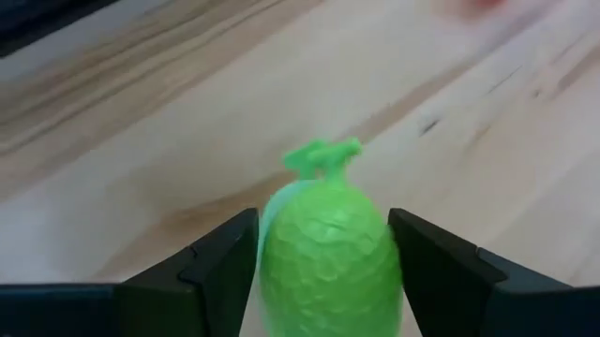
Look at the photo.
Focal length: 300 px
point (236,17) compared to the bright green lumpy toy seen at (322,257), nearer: The bright green lumpy toy seen at (322,257).
